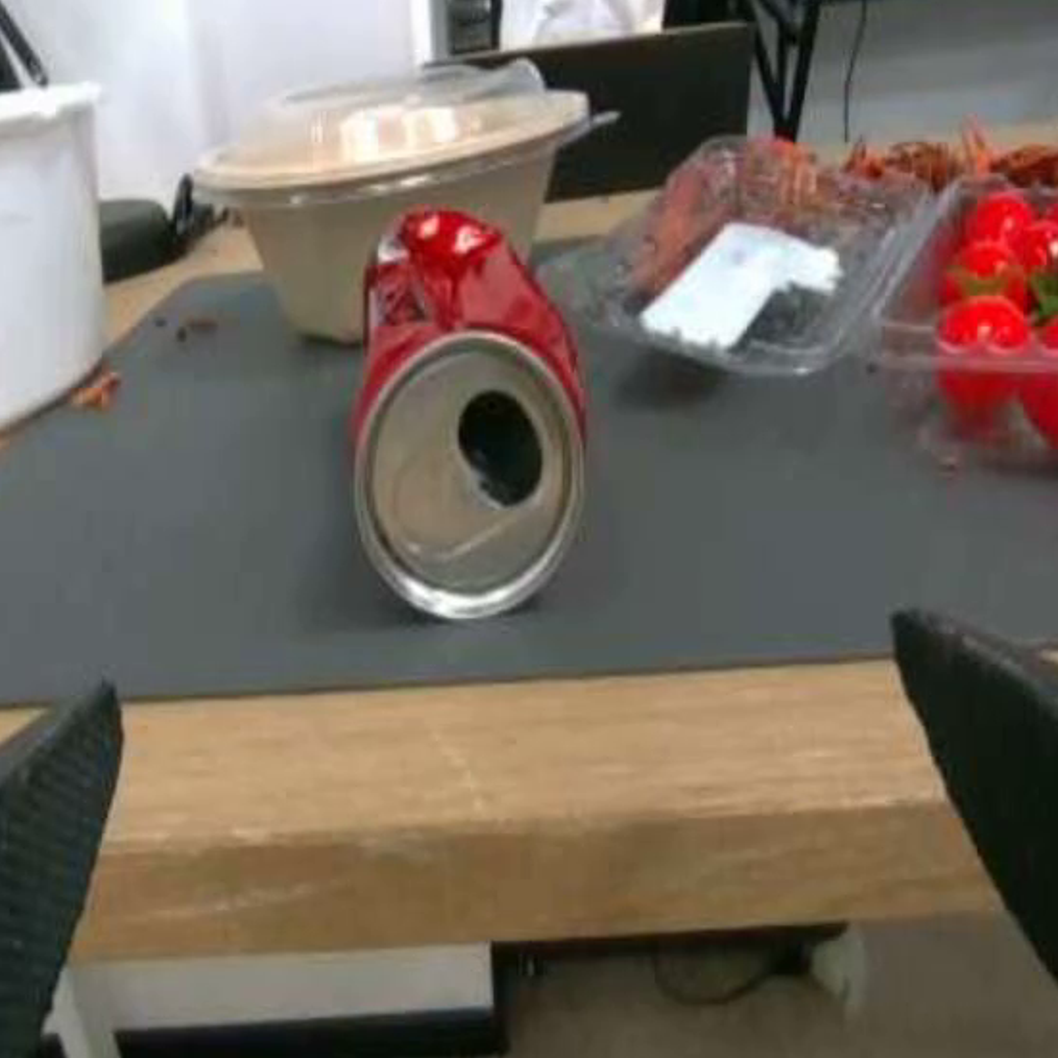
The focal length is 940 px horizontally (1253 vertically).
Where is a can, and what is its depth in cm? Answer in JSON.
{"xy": [471, 383], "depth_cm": 20.8}
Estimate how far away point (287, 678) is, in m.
0.22
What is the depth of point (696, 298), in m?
0.35
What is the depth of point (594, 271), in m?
0.34
